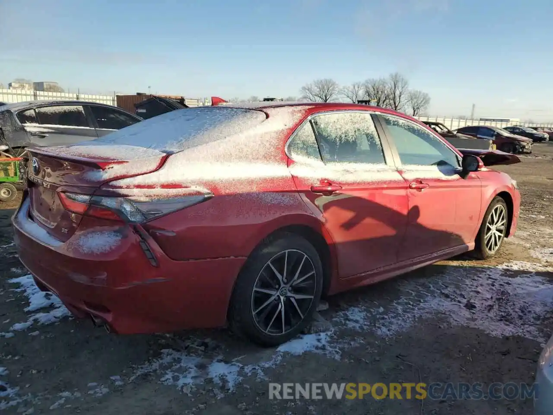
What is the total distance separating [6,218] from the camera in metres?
5.65

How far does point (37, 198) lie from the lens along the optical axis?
2.59 meters

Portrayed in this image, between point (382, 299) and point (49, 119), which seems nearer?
point (382, 299)

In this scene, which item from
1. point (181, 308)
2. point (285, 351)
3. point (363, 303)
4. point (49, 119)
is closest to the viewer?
point (181, 308)

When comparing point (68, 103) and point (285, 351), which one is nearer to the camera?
point (285, 351)

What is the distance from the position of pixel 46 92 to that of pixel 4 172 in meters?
30.3

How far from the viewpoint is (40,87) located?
128 ft

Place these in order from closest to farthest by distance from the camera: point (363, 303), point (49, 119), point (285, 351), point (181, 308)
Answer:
point (181, 308)
point (285, 351)
point (363, 303)
point (49, 119)

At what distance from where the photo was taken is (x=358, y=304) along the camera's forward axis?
3416 mm

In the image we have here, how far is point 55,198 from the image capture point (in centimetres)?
236

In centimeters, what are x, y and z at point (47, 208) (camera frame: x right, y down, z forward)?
(-132, 0, 245)

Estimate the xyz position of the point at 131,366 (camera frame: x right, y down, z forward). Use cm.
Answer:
(-84, 93, 248)

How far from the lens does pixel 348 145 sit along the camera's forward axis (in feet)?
10.2

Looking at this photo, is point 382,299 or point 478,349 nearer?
point 478,349

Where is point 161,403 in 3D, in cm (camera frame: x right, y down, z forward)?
(-59, 100, 217)

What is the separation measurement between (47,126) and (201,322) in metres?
5.98

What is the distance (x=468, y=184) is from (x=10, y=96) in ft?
106

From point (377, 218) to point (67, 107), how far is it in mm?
6192

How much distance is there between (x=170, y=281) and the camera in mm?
2188

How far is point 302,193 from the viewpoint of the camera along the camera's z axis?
8.76 feet

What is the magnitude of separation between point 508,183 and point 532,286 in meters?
1.21

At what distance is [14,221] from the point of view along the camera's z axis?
2.76 meters

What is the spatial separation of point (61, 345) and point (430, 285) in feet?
9.88
